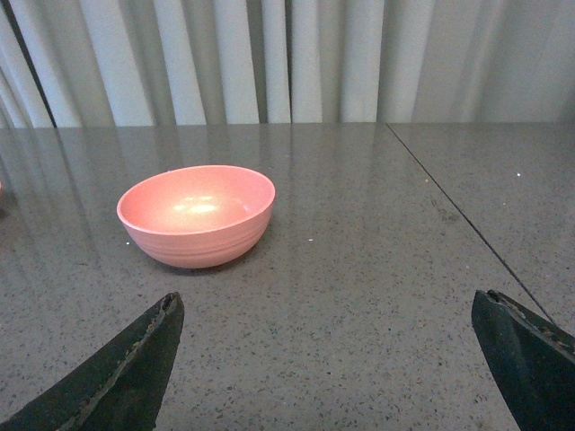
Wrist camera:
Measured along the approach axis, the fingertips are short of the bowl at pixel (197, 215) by twenty-five centimetres.
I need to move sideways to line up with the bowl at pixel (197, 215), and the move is ten centimetres to the left.
